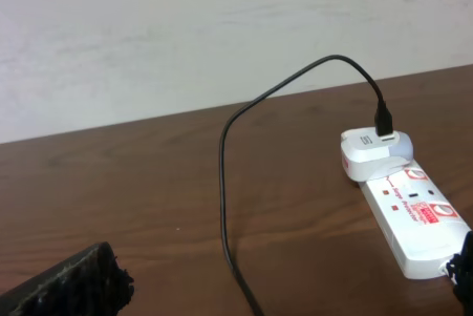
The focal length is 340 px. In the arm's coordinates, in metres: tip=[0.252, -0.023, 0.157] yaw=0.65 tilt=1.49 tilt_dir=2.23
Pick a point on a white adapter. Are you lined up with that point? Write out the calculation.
White adapter: pixel (374, 155)
Going straight down, the gripper lands: below the image
Offset right in the image ≈ 0.074 m
Offset up in the image ≈ 0.219 m
Image right, in the arm's axes = (cos(yaw), sin(yaw)) = (cos(0.65), sin(0.65)) = (0.796, 0.605)
Image up, in the arm's axes = (-sin(yaw), cos(yaw)) = (-0.605, 0.796)
Move = offset right · image right + offset up · image up = 0.074 · (0.796, 0.605) + 0.219 · (-0.605, 0.796) = (-0.074, 0.219) m
Target = tip + move = (0.252, -0.023) + (-0.074, 0.219) = (0.178, 0.196) m
Length of the move = √((-0.074)² + 0.219²) = 0.231 m
Lined up (within 0.02 m)? 0.231 ≥ 0.02, so no
